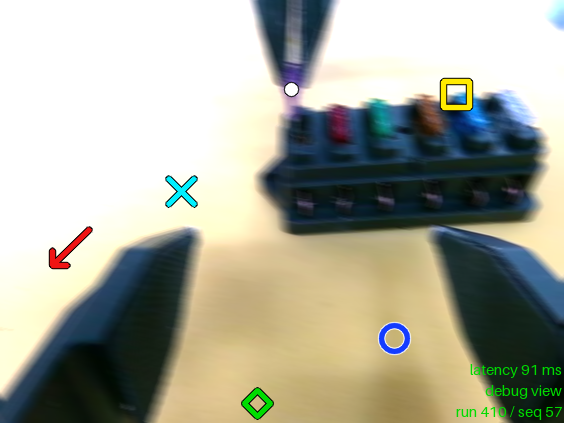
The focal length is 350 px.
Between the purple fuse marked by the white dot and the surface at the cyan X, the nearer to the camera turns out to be the purple fuse marked by the white dot.
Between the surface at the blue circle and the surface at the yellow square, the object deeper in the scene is the surface at the yellow square.
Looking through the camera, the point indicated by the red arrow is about 14 cm away.
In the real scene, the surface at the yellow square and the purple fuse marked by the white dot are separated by 12 cm, point to point.
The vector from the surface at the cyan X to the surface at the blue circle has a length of 11 cm.
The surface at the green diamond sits 10 cm from the camera.
